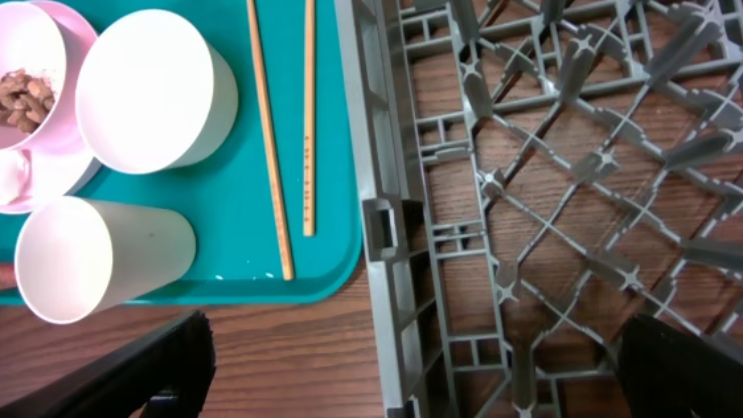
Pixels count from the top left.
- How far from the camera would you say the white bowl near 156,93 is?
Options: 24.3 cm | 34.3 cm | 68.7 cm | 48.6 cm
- 34.3 cm
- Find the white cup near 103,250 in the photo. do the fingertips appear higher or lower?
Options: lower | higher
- lower
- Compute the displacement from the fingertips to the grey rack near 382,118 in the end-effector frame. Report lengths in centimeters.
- left 1.9 cm, then up 0.4 cm, then forward 15.4 cm
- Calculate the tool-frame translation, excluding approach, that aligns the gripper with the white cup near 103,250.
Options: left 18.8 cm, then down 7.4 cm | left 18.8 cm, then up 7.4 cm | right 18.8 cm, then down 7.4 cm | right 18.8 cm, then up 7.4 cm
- left 18.8 cm, then down 7.4 cm
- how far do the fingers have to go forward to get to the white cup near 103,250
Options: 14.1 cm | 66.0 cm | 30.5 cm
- 14.1 cm
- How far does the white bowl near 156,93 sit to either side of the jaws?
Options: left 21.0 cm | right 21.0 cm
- left 21.0 cm
